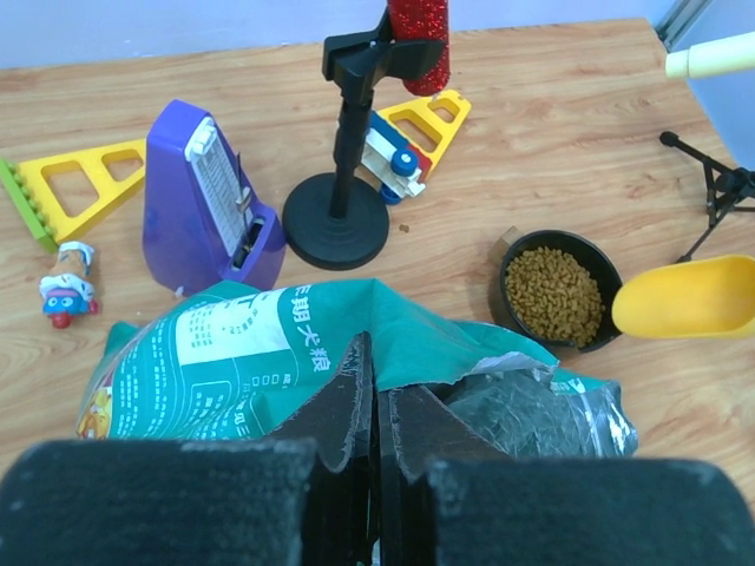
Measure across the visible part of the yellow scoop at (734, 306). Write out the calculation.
Physical size: about 5.8 cm
Edges: (733, 255), (735, 336)
Size in the image = sqrt((735 - 733)^2 + (336 - 255)^2) = 81 px
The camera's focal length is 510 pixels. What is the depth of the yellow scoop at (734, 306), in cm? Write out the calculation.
Distance = focal length * physical size / size in the image = 510 * 5.8 / 81 = 36.5 cm
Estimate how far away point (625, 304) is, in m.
0.421
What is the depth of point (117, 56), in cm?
56.5
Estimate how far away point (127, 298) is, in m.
0.467
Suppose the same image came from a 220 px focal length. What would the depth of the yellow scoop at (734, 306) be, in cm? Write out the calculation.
Distance = focal length * physical size / size in the image = 220 * 5.8 / 81 = 15.8 cm
